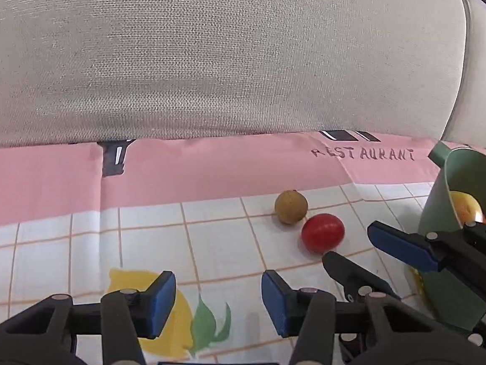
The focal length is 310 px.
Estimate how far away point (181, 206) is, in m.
0.239
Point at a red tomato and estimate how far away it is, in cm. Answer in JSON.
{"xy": [322, 234], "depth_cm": 21.1}
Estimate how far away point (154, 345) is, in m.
0.165
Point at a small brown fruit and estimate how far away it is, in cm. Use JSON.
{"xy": [290, 204], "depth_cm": 22.6}
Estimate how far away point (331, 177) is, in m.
0.278
